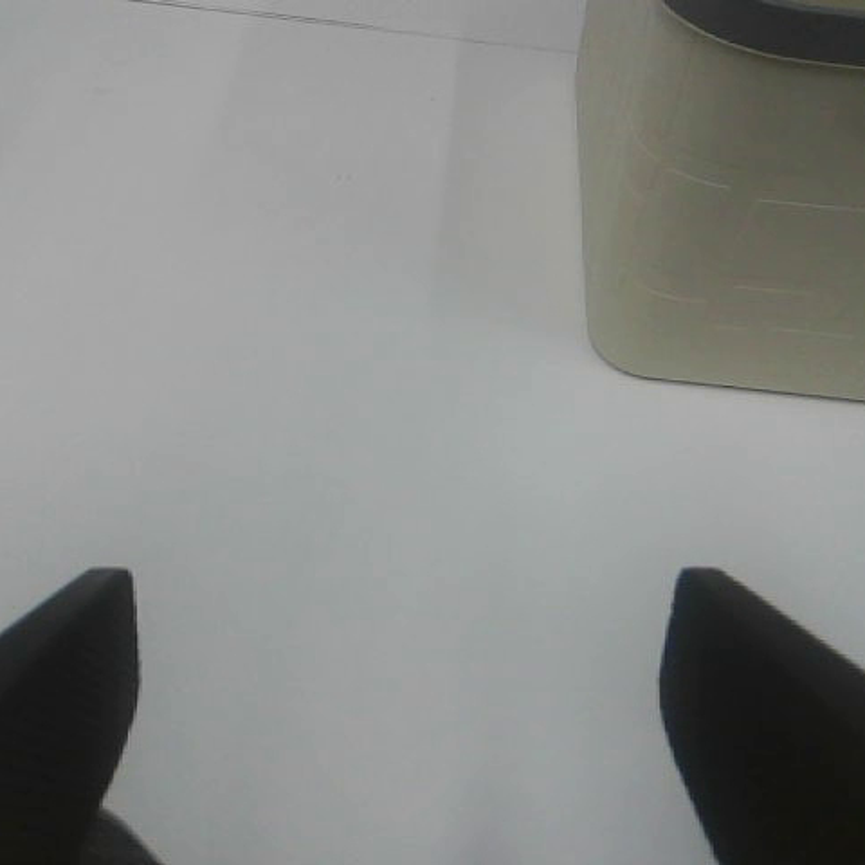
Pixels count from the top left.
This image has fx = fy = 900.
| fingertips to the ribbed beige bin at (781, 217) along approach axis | 0.277 meters |
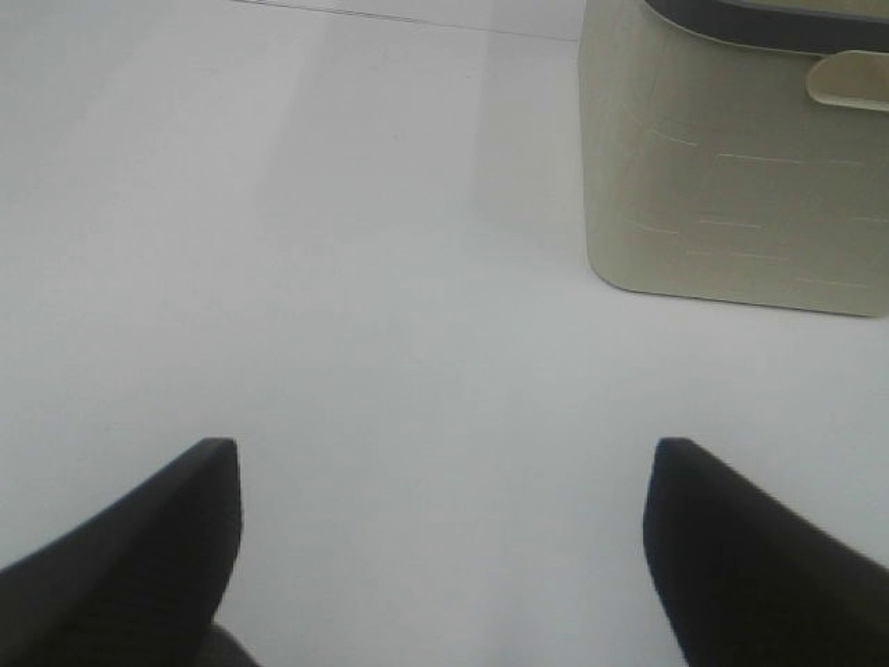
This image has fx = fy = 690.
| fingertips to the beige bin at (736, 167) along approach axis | 0.278 meters |
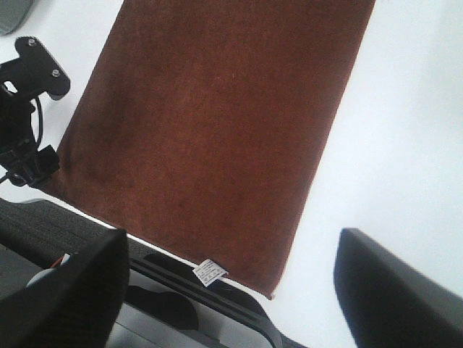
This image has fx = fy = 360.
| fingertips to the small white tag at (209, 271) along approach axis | 0.247 meters |
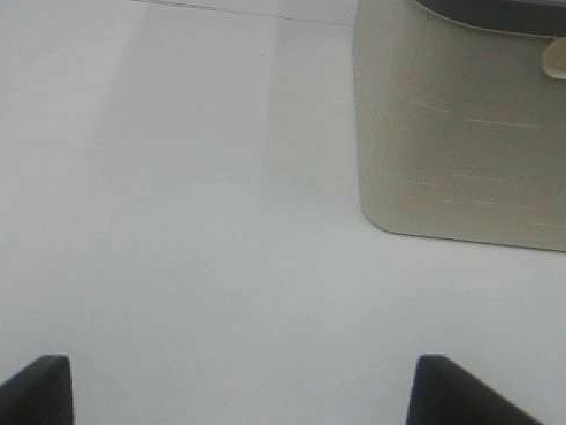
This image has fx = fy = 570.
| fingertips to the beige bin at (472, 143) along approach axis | 0.284 meters |
